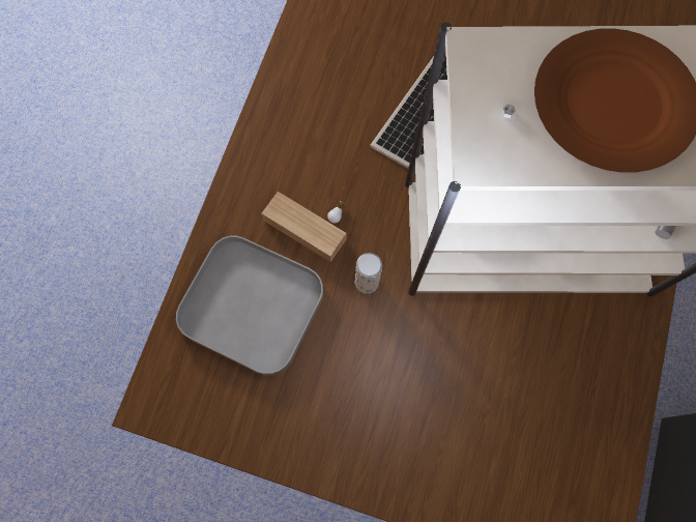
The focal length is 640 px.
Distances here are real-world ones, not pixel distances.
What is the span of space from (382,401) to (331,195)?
1.575 feet

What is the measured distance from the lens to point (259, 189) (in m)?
1.491

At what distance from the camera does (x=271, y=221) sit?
4.689 feet

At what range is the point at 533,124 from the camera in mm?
914

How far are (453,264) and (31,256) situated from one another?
179.8cm

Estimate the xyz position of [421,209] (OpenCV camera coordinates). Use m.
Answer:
(0.149, -0.105, 1.317)

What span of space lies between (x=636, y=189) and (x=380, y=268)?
1.746ft

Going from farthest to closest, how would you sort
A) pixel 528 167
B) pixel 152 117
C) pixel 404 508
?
pixel 152 117 → pixel 404 508 → pixel 528 167

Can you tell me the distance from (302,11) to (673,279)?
1073mm

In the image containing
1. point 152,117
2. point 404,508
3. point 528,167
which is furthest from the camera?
point 152,117

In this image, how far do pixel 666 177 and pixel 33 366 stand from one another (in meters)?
2.145

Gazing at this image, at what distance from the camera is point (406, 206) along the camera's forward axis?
1.481 metres

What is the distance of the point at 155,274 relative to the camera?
238.4cm

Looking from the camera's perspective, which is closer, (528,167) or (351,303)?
(528,167)

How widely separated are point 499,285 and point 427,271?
22.3 cm

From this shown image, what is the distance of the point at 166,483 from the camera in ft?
7.091

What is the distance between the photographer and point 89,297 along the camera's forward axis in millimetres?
2354

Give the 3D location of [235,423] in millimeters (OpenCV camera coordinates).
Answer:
(-234, 337, 1330)

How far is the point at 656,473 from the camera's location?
2162 millimetres

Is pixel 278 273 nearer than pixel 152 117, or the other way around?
pixel 278 273

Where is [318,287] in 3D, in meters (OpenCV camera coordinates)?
(-0.065, 0.058, 1.418)

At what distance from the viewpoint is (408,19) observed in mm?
1637
